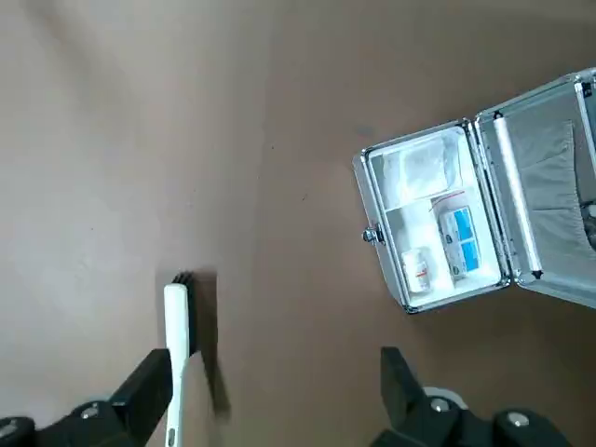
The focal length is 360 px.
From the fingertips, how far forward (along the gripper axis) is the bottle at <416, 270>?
About 14.2 inches along the axis.
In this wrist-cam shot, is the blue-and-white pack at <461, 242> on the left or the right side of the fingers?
My answer: right.
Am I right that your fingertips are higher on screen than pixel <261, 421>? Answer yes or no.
Yes.
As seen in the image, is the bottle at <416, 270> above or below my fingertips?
In the image, the bottle at <416, 270> is above the fingertips.
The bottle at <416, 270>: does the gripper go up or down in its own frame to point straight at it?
It's down.
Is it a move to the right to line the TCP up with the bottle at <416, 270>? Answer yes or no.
yes
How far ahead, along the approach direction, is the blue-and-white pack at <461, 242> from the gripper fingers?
The blue-and-white pack at <461, 242> is 14.8 inches ahead.
